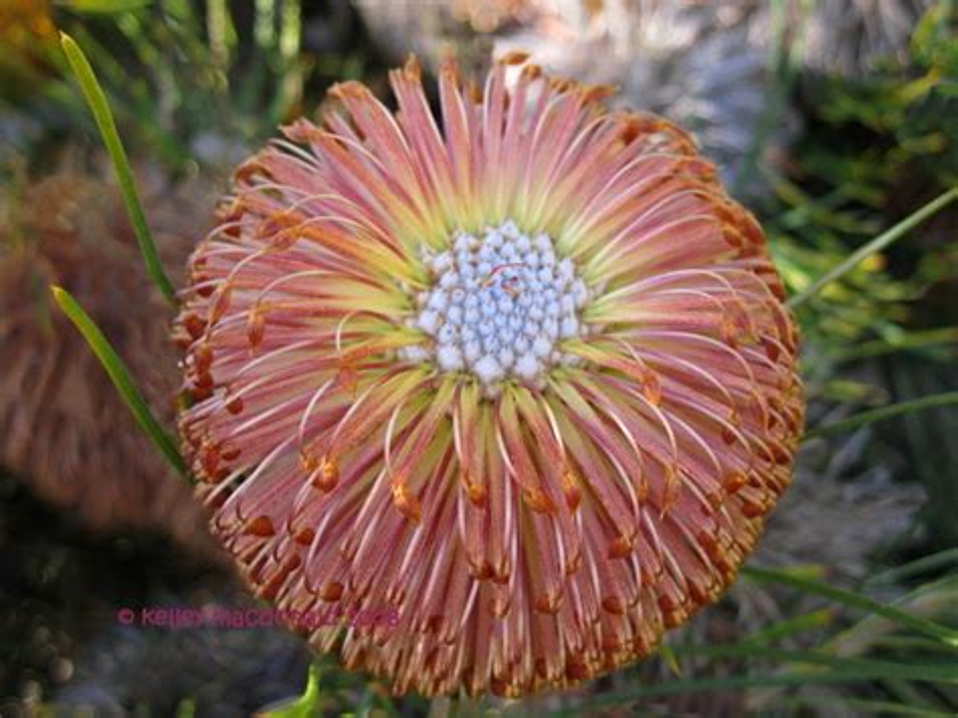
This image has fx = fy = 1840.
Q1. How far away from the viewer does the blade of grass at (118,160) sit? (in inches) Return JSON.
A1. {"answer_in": 9.7}

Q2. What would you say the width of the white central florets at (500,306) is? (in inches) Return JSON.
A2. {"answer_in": 0.8}

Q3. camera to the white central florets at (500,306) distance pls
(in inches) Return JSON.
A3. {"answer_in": 9.9}

